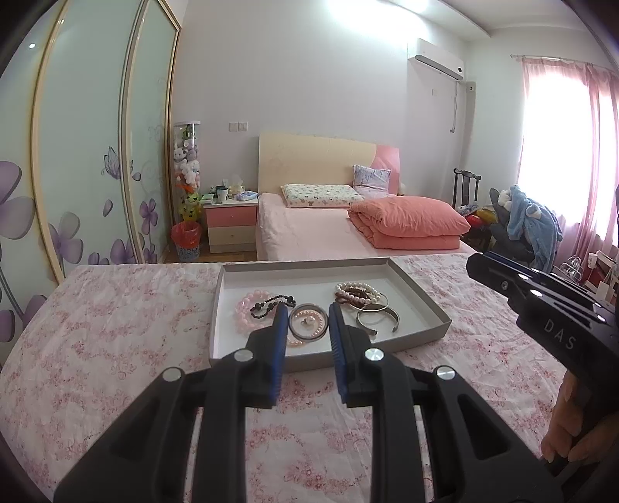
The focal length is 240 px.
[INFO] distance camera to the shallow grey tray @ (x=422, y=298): 0.36 metres
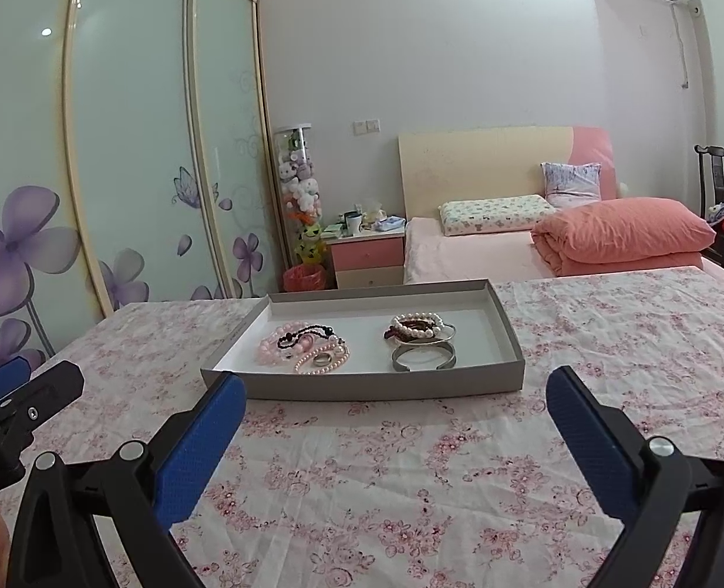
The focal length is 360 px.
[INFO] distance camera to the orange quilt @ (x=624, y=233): 1.01 metres
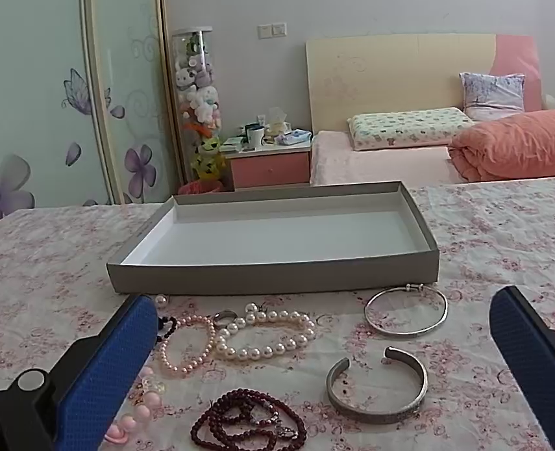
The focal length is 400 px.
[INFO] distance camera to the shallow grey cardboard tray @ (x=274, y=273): 0.36 metres
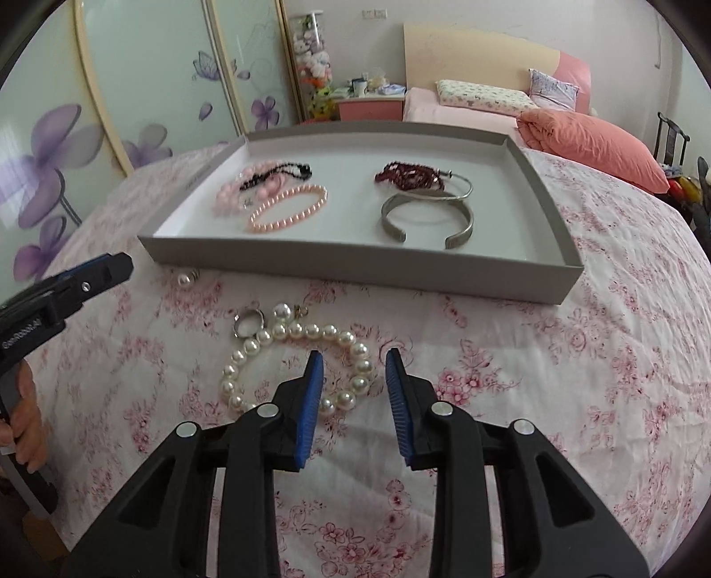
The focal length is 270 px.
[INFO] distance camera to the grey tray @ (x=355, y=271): 0.15 metres
